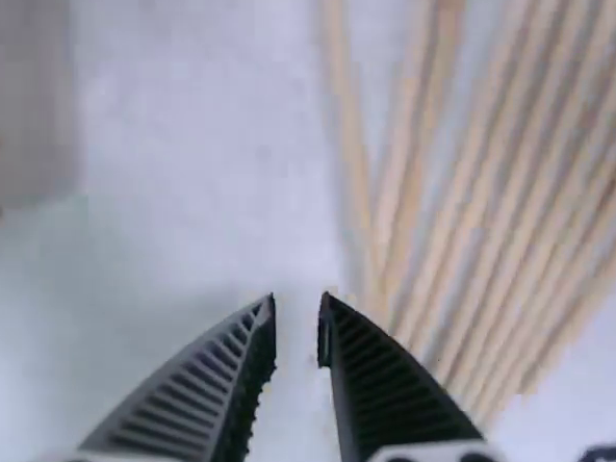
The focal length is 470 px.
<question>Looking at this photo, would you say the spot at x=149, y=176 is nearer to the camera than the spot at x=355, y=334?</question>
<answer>no</answer>
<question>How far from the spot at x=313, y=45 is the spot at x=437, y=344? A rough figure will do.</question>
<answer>about 12 centimetres</answer>
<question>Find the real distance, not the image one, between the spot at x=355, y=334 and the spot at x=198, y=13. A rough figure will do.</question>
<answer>about 9 centimetres</answer>
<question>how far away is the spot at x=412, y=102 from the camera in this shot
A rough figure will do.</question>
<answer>about 14 centimetres</answer>
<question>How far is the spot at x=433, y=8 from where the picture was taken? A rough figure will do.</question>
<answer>about 13 centimetres</answer>
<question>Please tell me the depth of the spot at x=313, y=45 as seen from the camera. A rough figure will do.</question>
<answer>about 13 centimetres</answer>
